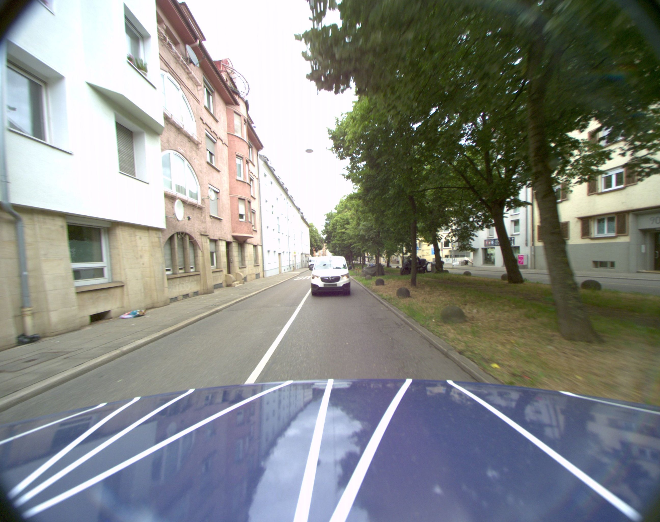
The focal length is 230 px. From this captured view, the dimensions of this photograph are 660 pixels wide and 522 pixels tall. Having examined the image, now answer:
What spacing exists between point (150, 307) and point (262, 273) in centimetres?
1546

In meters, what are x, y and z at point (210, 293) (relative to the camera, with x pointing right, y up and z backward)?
(-6.34, -1.56, -12.21)

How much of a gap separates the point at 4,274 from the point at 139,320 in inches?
116

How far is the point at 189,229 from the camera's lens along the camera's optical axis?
10.9m

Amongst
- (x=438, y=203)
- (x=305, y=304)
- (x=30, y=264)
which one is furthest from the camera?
(x=438, y=203)

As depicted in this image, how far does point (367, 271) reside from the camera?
19757 millimetres

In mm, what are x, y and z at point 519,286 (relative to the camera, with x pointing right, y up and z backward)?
(8178, -985, -10059)

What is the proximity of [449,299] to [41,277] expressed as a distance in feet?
35.4

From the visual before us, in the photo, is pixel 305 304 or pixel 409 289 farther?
pixel 409 289

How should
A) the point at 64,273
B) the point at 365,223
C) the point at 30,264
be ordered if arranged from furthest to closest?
1. the point at 365,223
2. the point at 64,273
3. the point at 30,264

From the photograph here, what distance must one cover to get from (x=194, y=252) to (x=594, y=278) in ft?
75.5

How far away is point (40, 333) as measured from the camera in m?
5.18

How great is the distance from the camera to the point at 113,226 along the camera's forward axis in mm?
7095

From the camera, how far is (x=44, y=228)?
210 inches

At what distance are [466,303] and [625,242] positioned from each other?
16.4 m

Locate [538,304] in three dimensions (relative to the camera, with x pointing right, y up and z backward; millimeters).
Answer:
(5978, -1172, -6671)

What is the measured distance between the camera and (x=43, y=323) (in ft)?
17.0

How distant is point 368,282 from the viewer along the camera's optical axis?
15118mm

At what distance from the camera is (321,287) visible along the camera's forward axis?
984 centimetres

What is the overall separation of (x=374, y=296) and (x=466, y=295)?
3372mm

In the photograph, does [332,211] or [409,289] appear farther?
[332,211]

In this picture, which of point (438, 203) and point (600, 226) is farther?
point (600, 226)

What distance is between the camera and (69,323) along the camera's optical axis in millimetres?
5627
